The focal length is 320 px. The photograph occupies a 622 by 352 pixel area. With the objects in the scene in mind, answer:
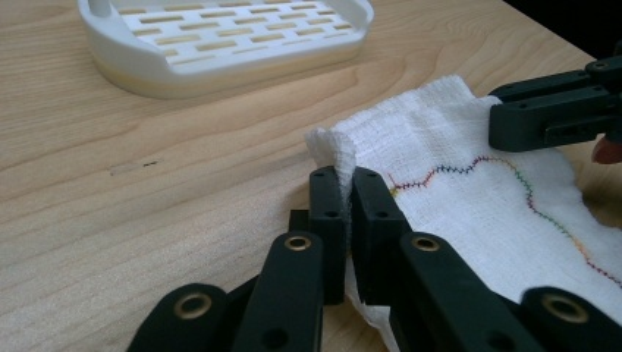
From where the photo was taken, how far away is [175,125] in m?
0.140

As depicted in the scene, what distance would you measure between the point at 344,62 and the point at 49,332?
193 millimetres

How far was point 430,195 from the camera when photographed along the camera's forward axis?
12.9 cm

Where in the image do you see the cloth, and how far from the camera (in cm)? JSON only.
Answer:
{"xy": [454, 169], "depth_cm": 13.7}

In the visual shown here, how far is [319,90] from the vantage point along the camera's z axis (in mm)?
183

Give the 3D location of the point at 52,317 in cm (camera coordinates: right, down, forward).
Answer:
(-7.2, 3.9, 8.8)

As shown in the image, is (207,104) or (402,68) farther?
(402,68)

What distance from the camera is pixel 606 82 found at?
0.436 ft

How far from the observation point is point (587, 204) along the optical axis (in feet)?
0.600

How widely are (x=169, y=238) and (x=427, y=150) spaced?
0.348 ft

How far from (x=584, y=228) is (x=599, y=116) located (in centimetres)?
5.8

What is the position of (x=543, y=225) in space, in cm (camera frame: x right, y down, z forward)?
(10.5, 2.2, 14.3)

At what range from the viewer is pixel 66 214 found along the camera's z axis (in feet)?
0.345

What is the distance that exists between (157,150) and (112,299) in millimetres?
59

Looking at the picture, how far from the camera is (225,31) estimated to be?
0.173 metres

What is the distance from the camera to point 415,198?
0.127m

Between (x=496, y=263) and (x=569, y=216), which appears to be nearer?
(x=496, y=263)
